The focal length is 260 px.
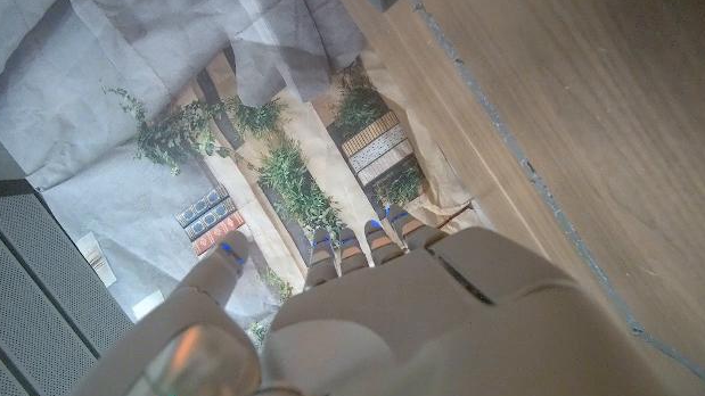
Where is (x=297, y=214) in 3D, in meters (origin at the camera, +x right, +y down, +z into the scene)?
(-0.116, 0.032, 0.535)

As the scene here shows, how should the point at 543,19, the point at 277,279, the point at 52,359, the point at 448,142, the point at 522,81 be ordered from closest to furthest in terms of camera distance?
the point at 543,19 → the point at 522,81 → the point at 448,142 → the point at 277,279 → the point at 52,359

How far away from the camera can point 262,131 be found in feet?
1.668

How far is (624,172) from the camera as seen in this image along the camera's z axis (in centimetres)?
14.9

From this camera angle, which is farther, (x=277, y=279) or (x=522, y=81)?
(x=277, y=279)

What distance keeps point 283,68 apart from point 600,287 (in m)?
0.559

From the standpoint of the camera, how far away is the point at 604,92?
0.430 feet

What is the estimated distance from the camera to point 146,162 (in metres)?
0.543

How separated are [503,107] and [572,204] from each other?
0.092m

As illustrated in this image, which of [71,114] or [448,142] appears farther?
[71,114]

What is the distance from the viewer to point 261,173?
1.734 ft

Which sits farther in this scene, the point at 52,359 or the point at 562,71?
the point at 52,359

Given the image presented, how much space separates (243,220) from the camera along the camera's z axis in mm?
544

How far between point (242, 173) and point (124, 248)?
0.354 meters

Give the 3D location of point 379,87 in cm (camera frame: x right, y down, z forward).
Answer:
(5.1, -19.4, 49.2)

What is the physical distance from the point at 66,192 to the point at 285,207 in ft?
1.788

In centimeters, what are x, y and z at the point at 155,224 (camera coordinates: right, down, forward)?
(-45.2, 5.7, 57.2)

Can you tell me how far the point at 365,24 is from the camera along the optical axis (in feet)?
1.400

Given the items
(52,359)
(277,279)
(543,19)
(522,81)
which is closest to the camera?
(543,19)

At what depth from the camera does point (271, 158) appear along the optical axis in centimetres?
51.8

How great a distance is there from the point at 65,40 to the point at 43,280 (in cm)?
98.5

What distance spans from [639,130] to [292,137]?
0.465 m

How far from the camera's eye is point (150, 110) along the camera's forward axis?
1.879ft
